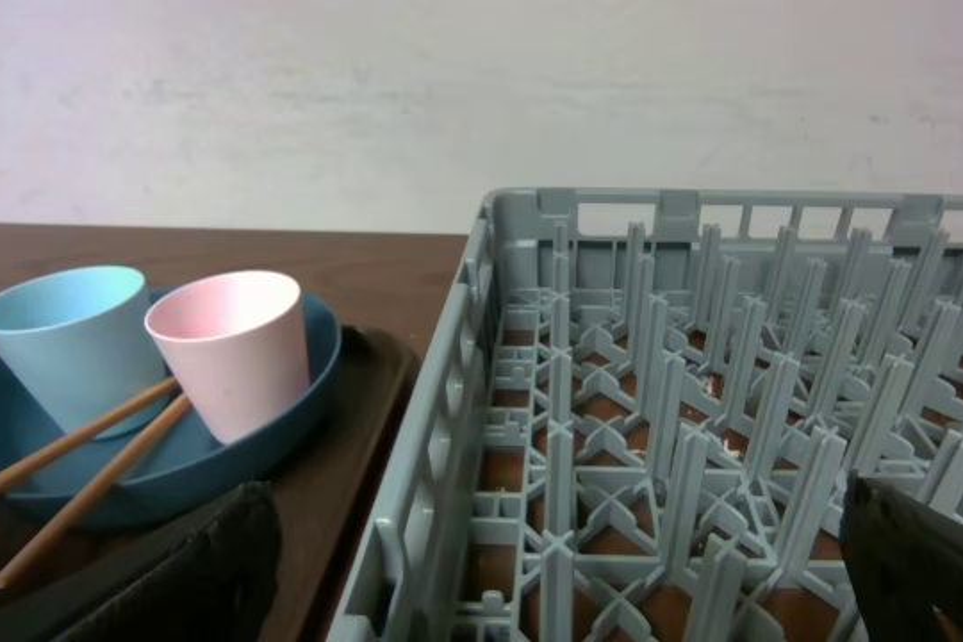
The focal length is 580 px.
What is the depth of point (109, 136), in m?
0.583
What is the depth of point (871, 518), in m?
0.087
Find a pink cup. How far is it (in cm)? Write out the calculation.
Location: (225, 355)
Opposite edges: (180, 381), (300, 308)
Size in the image = √((300 - 180)² + (381 - 308)²) = 140 px
Actual size ≈ 6.9 cm
Distance = focal length · actual size / size in the image = 580 · 6.9 / 140 = 28.6 cm
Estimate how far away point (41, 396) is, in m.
0.316
